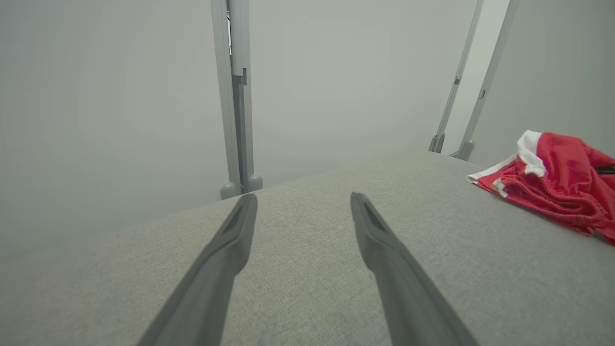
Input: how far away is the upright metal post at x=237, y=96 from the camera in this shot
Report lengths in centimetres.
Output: I'd estimate 52.3 cm.
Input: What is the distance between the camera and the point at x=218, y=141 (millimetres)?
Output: Maybe 530 mm.
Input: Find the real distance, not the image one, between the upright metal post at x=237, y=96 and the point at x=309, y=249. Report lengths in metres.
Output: About 0.424 m, straight-line.
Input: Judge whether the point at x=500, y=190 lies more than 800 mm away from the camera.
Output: no
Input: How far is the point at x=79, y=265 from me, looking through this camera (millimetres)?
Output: Around 196 mm.
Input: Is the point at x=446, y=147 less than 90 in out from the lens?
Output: yes
